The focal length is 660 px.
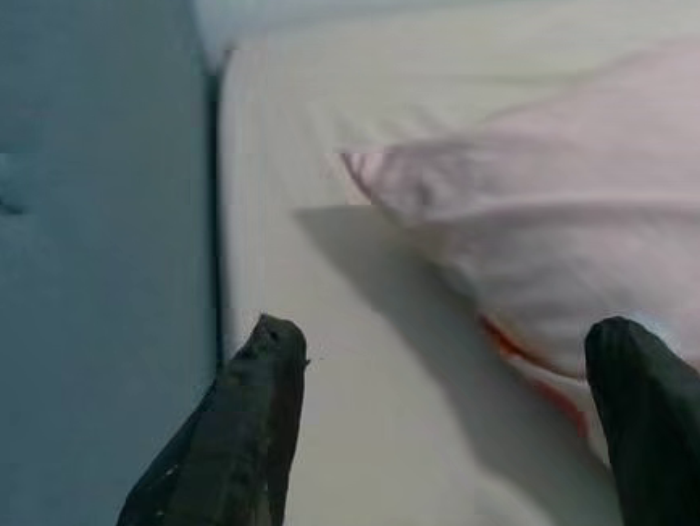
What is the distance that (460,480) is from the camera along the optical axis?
43.9 centimetres

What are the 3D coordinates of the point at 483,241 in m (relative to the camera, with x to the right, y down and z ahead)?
(0.091, -0.015, 0.447)

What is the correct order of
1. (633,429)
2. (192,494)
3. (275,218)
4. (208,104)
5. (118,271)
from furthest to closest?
(208,104) → (275,218) → (118,271) → (633,429) → (192,494)

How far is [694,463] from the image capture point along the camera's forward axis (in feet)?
0.232

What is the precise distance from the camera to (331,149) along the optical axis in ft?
2.360

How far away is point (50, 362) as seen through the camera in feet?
0.789

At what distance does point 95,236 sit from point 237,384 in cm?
25.3

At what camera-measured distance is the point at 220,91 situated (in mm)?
826

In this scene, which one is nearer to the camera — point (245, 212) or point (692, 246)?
point (692, 246)

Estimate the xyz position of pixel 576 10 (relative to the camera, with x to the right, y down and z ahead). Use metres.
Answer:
(0.317, -0.353, 0.912)

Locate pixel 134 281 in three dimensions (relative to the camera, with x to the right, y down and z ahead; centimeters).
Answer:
(-11.7, 1.0, 36.2)

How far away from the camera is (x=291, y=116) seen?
0.773 m

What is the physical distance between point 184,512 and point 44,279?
0.208m

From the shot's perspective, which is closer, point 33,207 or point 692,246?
point 33,207

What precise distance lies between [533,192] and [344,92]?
0.422 m

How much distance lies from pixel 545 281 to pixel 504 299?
3.3cm

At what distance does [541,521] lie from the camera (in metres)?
0.414

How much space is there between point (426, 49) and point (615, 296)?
1.870ft

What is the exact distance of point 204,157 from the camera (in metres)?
0.698

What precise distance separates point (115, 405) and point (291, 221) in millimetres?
358

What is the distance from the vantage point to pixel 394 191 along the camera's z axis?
512mm

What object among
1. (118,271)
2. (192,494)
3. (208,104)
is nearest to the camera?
(192,494)

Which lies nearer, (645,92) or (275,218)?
(645,92)
